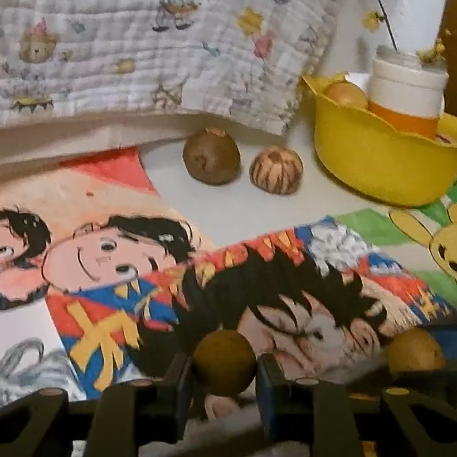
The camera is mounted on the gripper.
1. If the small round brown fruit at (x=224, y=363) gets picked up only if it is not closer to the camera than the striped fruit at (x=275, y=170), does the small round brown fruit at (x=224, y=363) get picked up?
No
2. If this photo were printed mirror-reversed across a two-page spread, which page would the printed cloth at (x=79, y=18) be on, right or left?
Right
